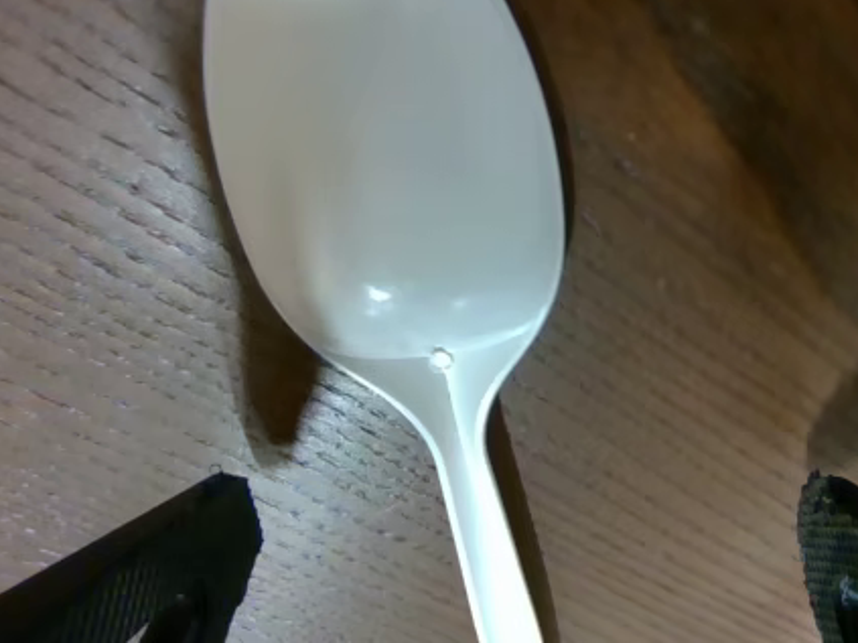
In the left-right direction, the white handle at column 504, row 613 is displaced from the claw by 2 millimetres to the left.
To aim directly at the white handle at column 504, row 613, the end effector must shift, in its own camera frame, down.
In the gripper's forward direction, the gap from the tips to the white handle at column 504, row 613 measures 9 millimetres.
